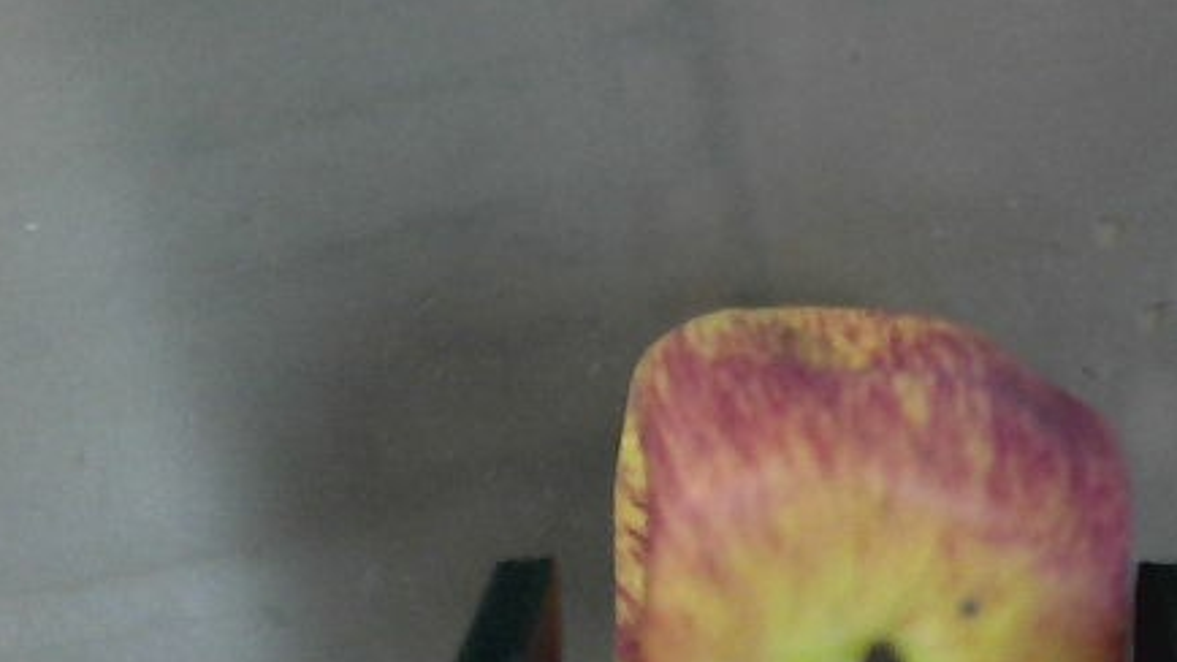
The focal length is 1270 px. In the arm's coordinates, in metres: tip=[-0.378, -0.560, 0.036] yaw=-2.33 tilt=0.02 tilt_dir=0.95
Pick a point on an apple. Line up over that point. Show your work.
Apple: pixel (871, 522)
Going straight down, the gripper lands at: (827, 517)
Gap right in the image ~ 0.004 m
Gap up in the image ~ 0.012 m
Image right, in the arm's axes = (cos(yaw), sin(yaw)) = (cos(-2.33), sin(-2.33)) = (-0.688, -0.725)
Image up, in the arm's axes = (-sin(yaw), cos(yaw)) = (0.725, -0.688)
Move = gap right * image right + gap up * image up = 0.004 * (-0.688, -0.725) + 0.012 * (0.725, -0.688) = (0.006, -0.011) m
Goal = tip + move = (-0.378, -0.560) + (0.006, -0.011) = (-0.372, -0.571) m
Length of the move = sqrt(0.006**2 + (-0.011)**2) = 0.013 m
Lined up already (within 0.02 m)? 0.013 < 0.02, so yes
